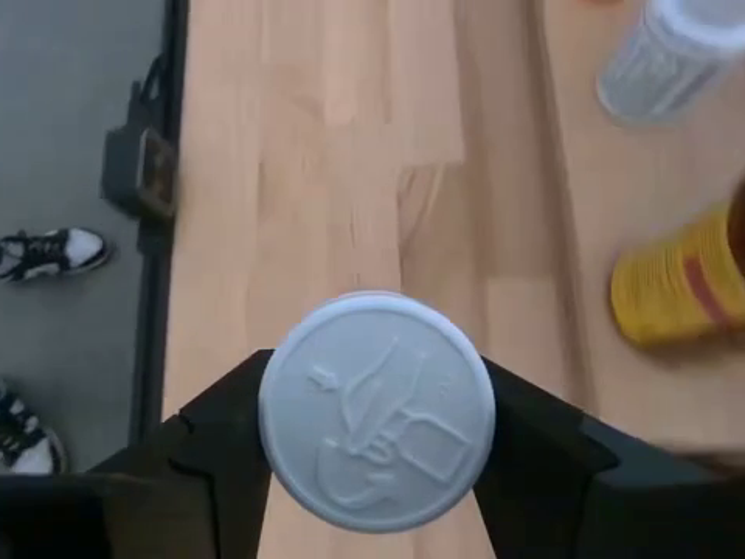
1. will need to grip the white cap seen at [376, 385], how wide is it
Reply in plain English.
The real-world width of the white cap seen at [376, 385] is close to 3.7 centimetres.
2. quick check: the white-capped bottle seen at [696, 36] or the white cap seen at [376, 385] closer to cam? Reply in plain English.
Out of the white-capped bottle seen at [696, 36] and the white cap seen at [376, 385], closest to the camera is the white cap.
